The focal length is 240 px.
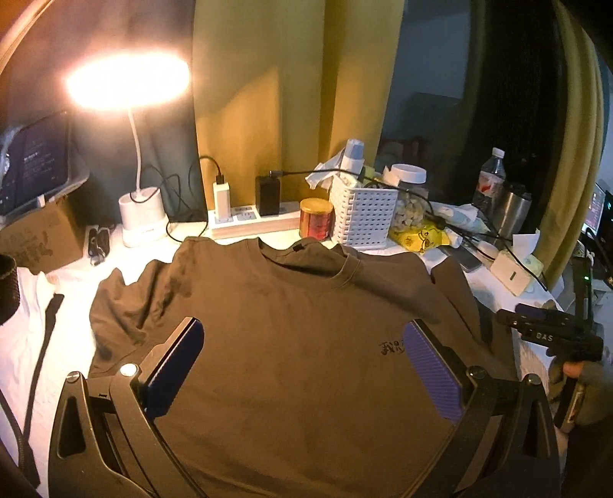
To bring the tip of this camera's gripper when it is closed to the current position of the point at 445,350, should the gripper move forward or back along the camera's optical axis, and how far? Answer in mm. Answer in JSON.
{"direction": "back", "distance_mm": 55}

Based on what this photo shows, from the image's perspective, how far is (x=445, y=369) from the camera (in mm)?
66

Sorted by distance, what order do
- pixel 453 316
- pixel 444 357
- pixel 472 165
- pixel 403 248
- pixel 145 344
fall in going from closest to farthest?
pixel 444 357
pixel 145 344
pixel 453 316
pixel 403 248
pixel 472 165

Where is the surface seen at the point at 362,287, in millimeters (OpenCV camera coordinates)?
(80, 46, 317)

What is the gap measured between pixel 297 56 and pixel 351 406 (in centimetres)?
49.0

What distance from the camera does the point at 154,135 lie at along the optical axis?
0.314m

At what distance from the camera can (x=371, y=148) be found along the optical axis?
37.3 cm

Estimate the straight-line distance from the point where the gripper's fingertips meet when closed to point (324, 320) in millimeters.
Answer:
153

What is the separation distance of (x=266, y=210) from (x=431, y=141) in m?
0.633

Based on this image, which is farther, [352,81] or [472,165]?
[472,165]

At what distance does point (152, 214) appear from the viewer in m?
0.384

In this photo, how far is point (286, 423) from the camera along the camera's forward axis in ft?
0.564

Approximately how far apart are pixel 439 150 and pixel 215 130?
723mm

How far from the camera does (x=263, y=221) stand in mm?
412

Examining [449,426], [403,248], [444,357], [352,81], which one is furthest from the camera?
[403,248]

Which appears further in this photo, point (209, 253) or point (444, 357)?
point (209, 253)

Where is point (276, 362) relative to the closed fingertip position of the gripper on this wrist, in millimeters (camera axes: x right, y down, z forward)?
(-28, 77, 95)

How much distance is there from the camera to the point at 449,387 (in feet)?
0.198

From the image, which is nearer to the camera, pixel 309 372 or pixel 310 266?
pixel 309 372

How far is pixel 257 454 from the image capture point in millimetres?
144

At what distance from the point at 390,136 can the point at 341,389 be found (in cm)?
67.9

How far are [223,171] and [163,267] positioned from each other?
19.9 cm

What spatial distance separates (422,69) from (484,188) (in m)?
0.445

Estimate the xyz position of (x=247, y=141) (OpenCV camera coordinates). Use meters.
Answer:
(-0.096, -0.191, 0.362)

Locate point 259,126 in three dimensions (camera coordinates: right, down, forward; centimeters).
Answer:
(-7.3, -20.9, 34.5)

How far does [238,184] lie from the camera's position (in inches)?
16.28

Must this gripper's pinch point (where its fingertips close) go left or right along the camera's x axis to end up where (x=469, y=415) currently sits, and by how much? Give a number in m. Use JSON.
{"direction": "right", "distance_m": 0.048}
